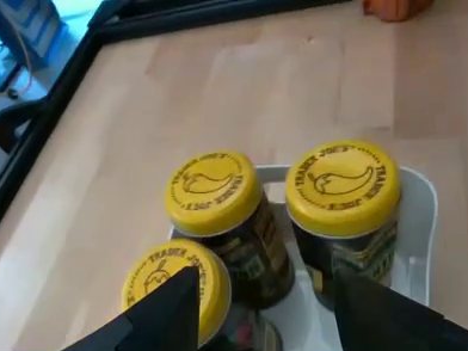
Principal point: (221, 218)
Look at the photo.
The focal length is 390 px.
camera frame (x right, y down, z forward): where is the yellow lid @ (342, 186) relative to the fingertip point, in m?

[0.041, -0.033, 0.054]

